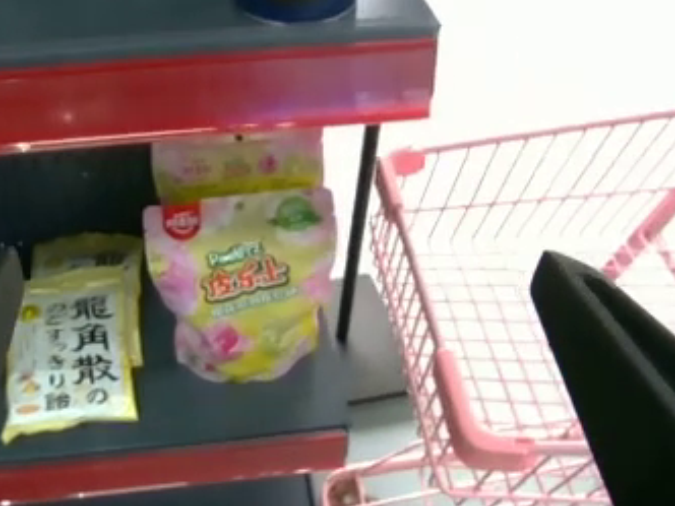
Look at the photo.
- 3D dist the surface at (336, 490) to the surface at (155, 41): 94.7 centimeters
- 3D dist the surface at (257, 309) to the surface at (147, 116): 33.4 centimeters
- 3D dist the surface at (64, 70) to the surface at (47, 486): 45.9 centimeters
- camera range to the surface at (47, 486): 60.1 centimeters
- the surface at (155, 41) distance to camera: 31.4 centimeters
